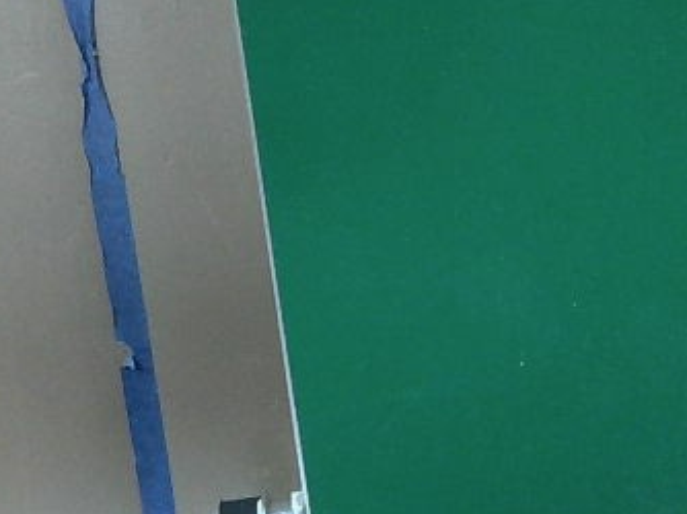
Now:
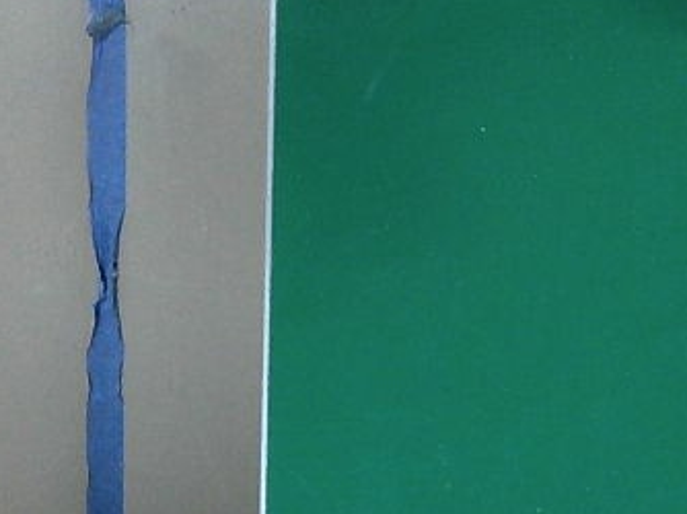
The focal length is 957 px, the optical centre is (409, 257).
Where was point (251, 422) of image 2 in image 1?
[248, 180]
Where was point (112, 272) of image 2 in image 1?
[92, 52]
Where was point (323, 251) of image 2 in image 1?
out of view
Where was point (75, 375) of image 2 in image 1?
[74, 158]
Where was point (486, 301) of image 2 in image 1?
out of view
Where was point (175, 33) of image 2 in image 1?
out of view
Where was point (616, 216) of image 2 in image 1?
out of view
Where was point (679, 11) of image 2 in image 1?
out of view
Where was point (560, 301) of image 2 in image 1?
out of view
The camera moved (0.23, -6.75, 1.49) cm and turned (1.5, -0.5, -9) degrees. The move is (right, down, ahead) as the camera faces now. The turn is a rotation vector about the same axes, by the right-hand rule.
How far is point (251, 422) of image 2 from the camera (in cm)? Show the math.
In image 1: (248, 180)
Lens distortion: small
Corrected for the turn = (248, 180) rotated by (-1.5, 0.5, 9) degrees = (269, 182)
Parallax in y = 182 - 422 = -240 px
Pixels from centre = 182 - 257 = -75 px
Depth = (focal length × move down - pixels from centre × move ahead) / parallax = (957 × (-6.75) - (-75) × 1.49) / (-240) = (-6459.75 - (-111.75)) / (-240) = -6348 / (-240) = 26.4 cm
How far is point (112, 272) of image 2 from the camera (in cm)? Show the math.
In image 1: (92, 52)
Lens distortion: small
Corrected for the turn = (92, 52) rotated by (-1.5, 0.5, 9) degrees = (137, 33)
Parallax in y = 33 - 272 = -239 px
Pixels from centre = 33 - 257 = -224 px
Depth = (focal length × move down - pixels from centre × move ahead) / parallax = (957 × (-6.75) - (-224) × 1.49) / (-239) = (-6459.75 - (-333.76)) / (-239) = -6125.99 / (-239) = 25.6 cm
